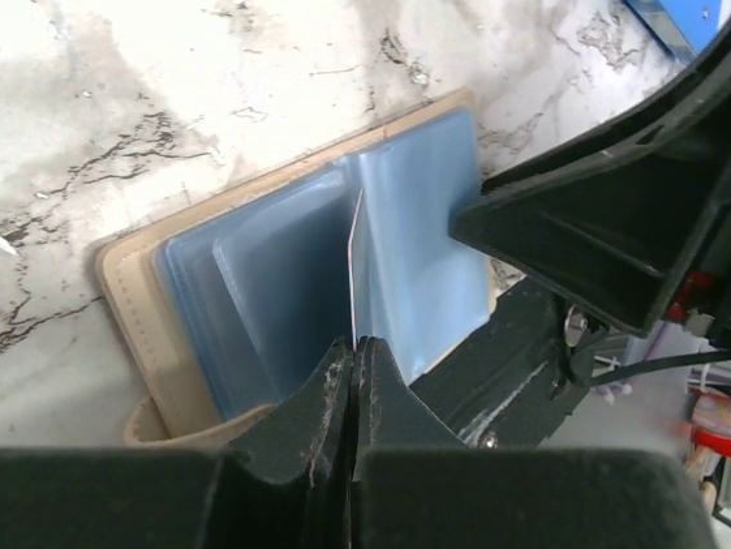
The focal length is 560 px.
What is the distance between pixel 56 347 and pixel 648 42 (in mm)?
383

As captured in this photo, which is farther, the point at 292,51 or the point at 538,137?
the point at 538,137

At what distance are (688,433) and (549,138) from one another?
0.606 m

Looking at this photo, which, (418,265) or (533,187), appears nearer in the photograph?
(533,187)

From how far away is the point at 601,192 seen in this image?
0.594 feet

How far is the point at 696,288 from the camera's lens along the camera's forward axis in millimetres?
180

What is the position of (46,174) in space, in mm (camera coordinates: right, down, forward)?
(-69, -22, 124)

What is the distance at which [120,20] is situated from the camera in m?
0.128

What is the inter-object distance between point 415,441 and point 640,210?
13.4cm

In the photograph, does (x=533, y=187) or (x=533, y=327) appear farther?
(x=533, y=327)

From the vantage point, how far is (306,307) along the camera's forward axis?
0.169 m

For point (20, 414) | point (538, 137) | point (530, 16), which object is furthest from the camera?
point (538, 137)

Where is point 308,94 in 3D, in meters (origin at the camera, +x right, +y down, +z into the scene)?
(-0.017, -0.054, 0.170)

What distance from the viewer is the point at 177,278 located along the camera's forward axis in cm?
14.3

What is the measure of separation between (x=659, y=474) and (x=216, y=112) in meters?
0.141

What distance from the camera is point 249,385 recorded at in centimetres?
16.1

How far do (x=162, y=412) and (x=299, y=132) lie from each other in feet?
0.290

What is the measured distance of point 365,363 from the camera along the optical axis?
12.0cm

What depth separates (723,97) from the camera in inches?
5.66

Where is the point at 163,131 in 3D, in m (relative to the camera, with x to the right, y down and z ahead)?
(-0.050, -0.035, 0.141)

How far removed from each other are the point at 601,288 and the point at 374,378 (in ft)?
0.390

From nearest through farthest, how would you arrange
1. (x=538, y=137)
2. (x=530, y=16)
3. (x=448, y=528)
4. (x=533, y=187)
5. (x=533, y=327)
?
(x=448, y=528)
(x=533, y=187)
(x=530, y=16)
(x=538, y=137)
(x=533, y=327)

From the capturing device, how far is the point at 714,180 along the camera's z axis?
156 mm
